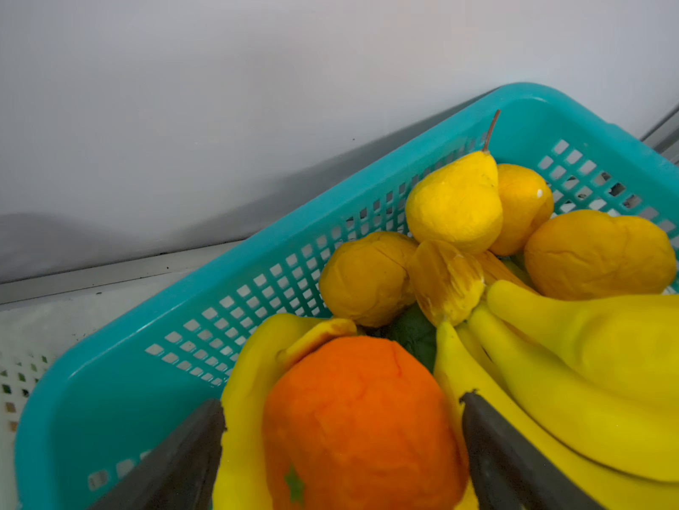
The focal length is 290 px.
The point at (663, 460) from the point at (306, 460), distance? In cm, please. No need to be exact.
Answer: 12 cm
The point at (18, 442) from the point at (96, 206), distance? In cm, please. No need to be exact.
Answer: 15 cm
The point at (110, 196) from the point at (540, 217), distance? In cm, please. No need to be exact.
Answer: 30 cm
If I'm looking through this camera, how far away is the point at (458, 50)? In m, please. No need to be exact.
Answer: 0.16 m
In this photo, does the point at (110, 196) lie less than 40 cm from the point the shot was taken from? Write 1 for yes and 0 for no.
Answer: 1
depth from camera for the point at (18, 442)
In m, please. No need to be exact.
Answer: 0.12 m
